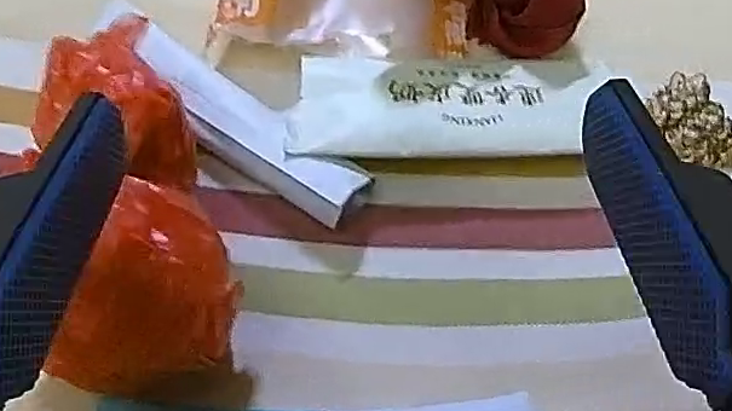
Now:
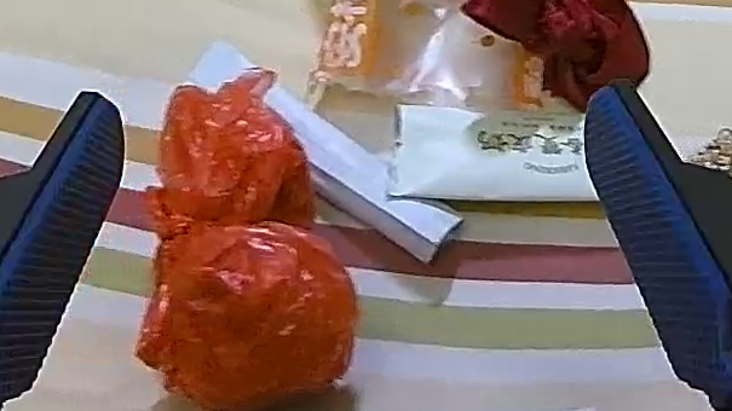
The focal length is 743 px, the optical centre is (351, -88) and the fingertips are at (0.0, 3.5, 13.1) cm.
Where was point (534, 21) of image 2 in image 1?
out of view
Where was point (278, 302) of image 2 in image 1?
[129, 266]
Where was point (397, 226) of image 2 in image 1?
[296, 187]
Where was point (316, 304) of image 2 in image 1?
[165, 268]
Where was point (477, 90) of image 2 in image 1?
[390, 37]
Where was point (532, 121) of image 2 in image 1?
[452, 69]
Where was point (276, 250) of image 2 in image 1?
[127, 209]
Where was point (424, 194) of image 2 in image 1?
[327, 151]
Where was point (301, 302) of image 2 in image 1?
[148, 266]
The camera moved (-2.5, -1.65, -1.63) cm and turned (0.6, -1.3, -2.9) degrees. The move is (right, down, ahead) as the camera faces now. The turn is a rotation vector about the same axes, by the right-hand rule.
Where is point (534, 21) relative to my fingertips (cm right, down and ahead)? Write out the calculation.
Same point in image 1: out of view, so can't triangulate
Depth: about 20.9 cm
Right of the camera: about 5.3 cm
Down from the camera: about 3.2 cm
Offset = (right, down, depth) - fingertips = (5.3, 3.2, 20.9) - (0.0, 3.5, 13.1) = (5.3, -0.3, 7.8) cm
Is that point where the fingertips would close? no
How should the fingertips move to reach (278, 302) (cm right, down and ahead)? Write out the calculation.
Same point in image 1: (129, 266)
Lens distortion: too large to triangulate
Depth: about 13.5 cm
Right of the camera: about -1.5 cm
Down from the camera: about 7.9 cm
Offset = (right, down, depth) - fingertips = (-1.5, 7.9, 13.5) - (0.0, 3.5, 13.1) = (-1.5, 4.4, 0.4) cm
Is that point where the fingertips would close? no
